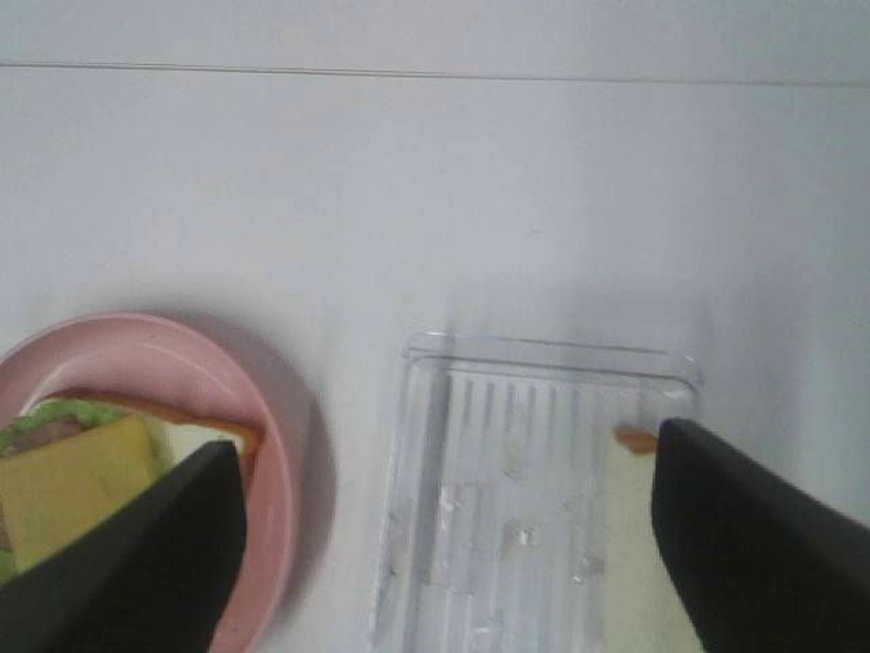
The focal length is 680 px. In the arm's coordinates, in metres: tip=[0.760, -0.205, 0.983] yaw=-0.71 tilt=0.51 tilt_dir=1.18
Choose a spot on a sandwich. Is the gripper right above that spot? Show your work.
Sandwich: pixel (86, 452)
Spot straight below the gripper: (503, 415)
Offset right in the image ≈ -0.210 m
Offset up in the image ≈ -0.018 m
Image right, in the arm's axes = (cos(yaw), sin(yaw)) = (cos(-0.71), sin(-0.71)) = (0.758, -0.652)
Image up, in the arm's axes = (-sin(yaw), cos(yaw)) = (0.652, 0.758)
Move = offset right × image right + offset up × image up = -0.210 × (0.758, -0.652) + (-0.018) × (0.652, 0.758) = (-0.171, 0.123) m
Target = tip + move = (0.760, -0.205) + (-0.171, 0.123) = (0.589, -0.082) m
Length of the move = √((-0.171)² + 0.123²) = 0.211 m
Lined up (within 0.02 m)? 0.211 ≥ 0.02, so no
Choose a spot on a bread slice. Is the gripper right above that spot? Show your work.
Bread slice: pixel (177, 434)
Spot straight below the gripper: (503, 415)
Offset right in the image ≈ -0.166 m
Offset up in the image ≈ -0.009 m
Image right, in the arm's axes = (cos(yaw), sin(yaw)) = (cos(-0.71), sin(-0.71)) = (0.758, -0.652)
Image up, in the arm's axes = (-sin(yaw), cos(yaw)) = (0.652, 0.758)
Move = offset right × image right + offset up × image up = -0.166 × (0.758, -0.652) + (-0.009) × (0.652, 0.758) = (-0.132, 0.101) m
Target = tip + move = (0.760, -0.205) + (-0.132, 0.101) = (0.628, -0.104) m
Length of the move = √((-0.132)² + 0.101²) = 0.166 m
Lined up (within 0.02 m)? 0.166 ≥ 0.02, so no
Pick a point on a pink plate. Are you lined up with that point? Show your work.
Pink plate: pixel (137, 354)
Spot straight below the gripper: (503, 415)
Offset right in the image ≈ -0.198 m
Offset up in the image ≈ 0.033 m
Image right, in the arm's axes = (cos(yaw), sin(yaw)) = (cos(-0.71), sin(-0.71)) = (0.758, -0.652)
Image up, in the arm's axes = (-sin(yaw), cos(yaw)) = (0.652, 0.758)
Move = offset right × image right + offset up × image up = -0.198 × (0.758, -0.652) + 0.033 × (0.652, 0.758) = (-0.129, 0.154) m
Target = tip + move = (0.760, -0.205) + (-0.129, 0.154) = (0.631, -0.051) m
Length of the move = √((-0.129)² + 0.154²) = 0.201 m
Lined up (within 0.02 m)? 0.201 ≥ 0.02, so no
